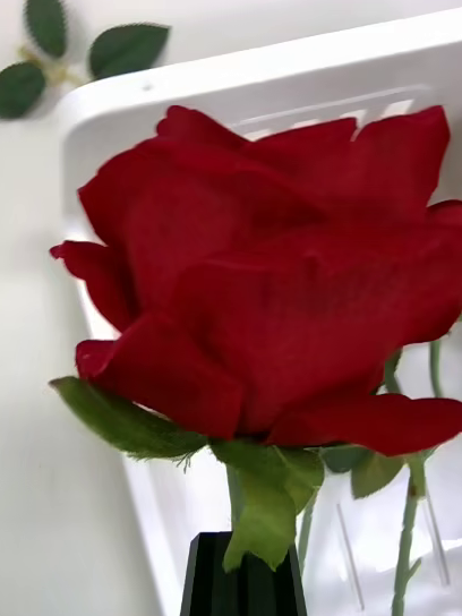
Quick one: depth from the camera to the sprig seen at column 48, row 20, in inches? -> The camera is 11 inches from the sprig seen at column 48, row 20.
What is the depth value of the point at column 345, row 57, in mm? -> Its depth is about 183 millimeters.
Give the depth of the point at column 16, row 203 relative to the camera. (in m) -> Roughly 0.29 meters.
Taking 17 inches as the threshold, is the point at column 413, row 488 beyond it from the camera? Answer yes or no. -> No
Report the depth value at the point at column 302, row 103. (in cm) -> Roughly 20 centimeters from the viewpoint.
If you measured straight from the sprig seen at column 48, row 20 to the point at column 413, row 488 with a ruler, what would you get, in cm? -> About 38 centimeters apart.
